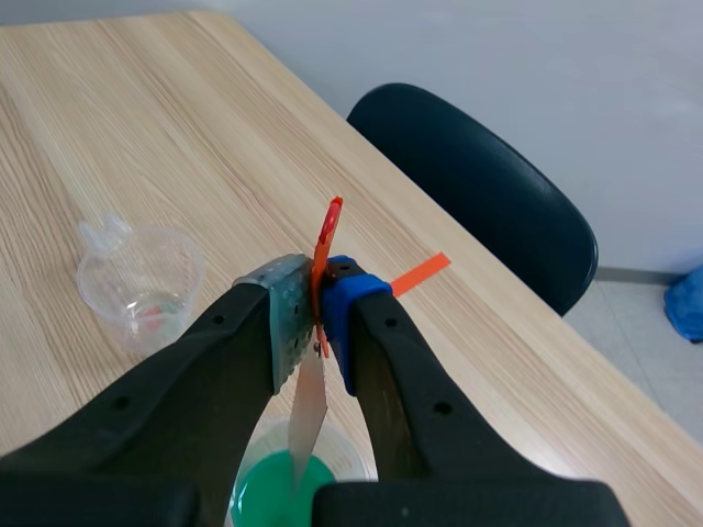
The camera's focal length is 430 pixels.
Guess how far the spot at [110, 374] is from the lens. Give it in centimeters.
36.2 cm
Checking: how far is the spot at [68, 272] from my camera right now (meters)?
0.410 m
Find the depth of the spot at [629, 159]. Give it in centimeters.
115.5 cm
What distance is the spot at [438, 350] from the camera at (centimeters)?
45.4 cm
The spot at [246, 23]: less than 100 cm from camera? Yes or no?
yes
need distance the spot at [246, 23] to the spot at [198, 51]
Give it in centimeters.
16.3 cm
